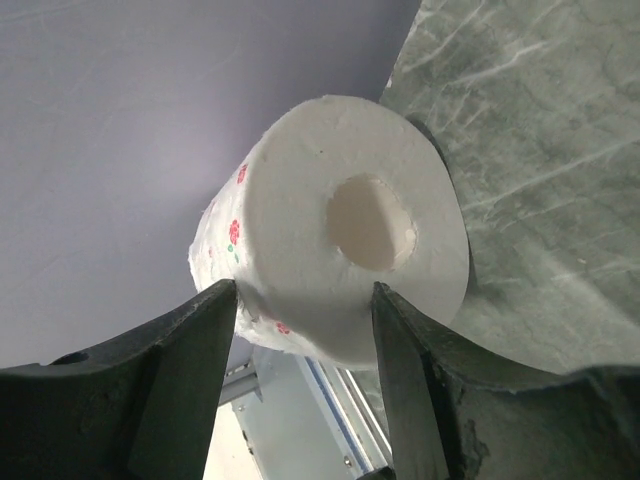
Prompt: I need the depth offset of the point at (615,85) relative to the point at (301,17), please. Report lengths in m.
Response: -0.058

